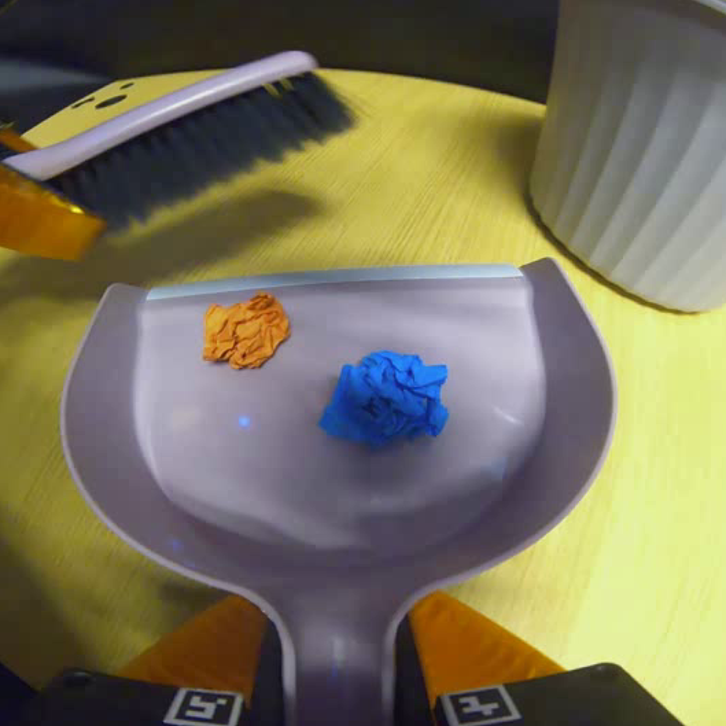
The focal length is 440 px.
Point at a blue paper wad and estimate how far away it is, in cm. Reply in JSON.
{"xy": [386, 398], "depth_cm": 16.9}
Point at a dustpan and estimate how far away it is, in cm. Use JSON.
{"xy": [254, 482], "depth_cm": 17.2}
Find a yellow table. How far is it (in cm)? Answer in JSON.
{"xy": [685, 546], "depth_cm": 13.8}
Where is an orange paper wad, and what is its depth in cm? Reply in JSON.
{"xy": [246, 330], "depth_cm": 19.1}
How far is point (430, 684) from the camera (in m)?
0.075
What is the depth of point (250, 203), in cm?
26.4
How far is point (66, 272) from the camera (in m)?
0.254
